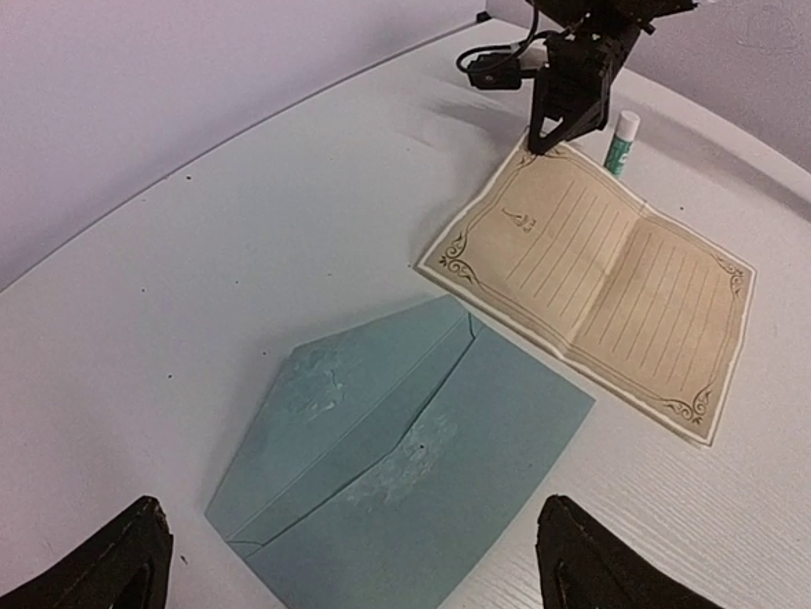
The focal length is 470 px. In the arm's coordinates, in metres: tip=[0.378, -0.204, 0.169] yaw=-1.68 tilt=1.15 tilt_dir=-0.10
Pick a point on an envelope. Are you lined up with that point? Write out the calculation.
Envelope: at (405, 433)
Going straight down, the gripper lands at: (369, 584)
Offset right in the picture ~ 0.023 m
Offset up in the picture ~ 0.091 m
Picture right, in the arm's axes = (cos(yaw), sin(yaw)) = (cos(-1.68), sin(-1.68)) = (-0.109, -0.994)
Picture up, in the arm's axes = (-sin(yaw), cos(yaw)) = (0.994, -0.109)
Move = offset right * picture right + offset up * picture up = 0.023 * (-0.109, -0.994) + 0.091 * (0.994, -0.109) = (0.088, -0.033) m
Goal = tip + move = (0.378, -0.204) + (0.088, -0.033) = (0.466, -0.237) m
Length of the move = sqrt(0.088**2 + (-0.033)**2) = 0.094 m
Lined up (within 0.02 m)? 0.094 >= 0.02, so no
